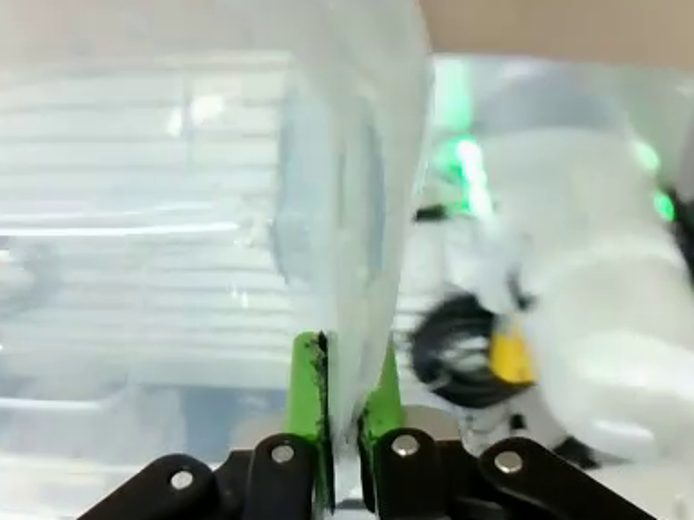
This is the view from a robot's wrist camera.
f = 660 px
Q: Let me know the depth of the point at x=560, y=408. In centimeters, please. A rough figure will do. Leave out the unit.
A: 36
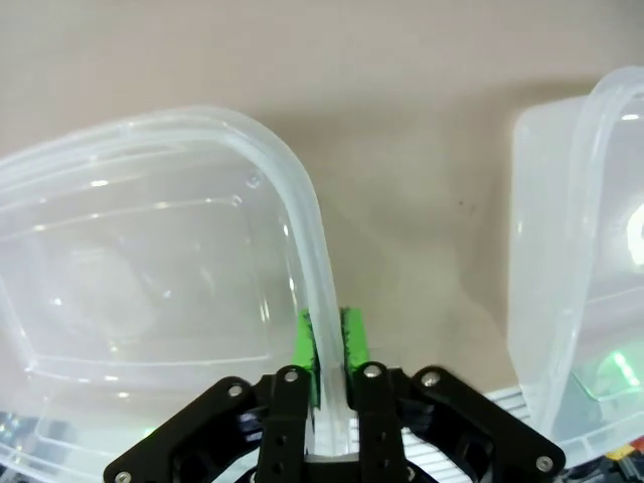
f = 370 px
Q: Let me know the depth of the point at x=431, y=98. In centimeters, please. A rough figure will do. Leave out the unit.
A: 18
